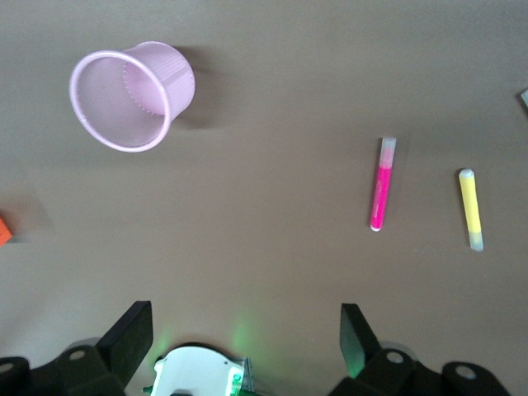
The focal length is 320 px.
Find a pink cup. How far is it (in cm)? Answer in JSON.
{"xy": [129, 94], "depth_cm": 36.5}
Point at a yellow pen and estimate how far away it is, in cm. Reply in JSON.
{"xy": [466, 176], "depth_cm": 38.7}
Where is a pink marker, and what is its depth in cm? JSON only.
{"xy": [389, 142], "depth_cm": 37.6}
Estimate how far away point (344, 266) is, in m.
0.489
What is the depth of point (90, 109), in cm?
30.3
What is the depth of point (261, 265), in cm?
50.1
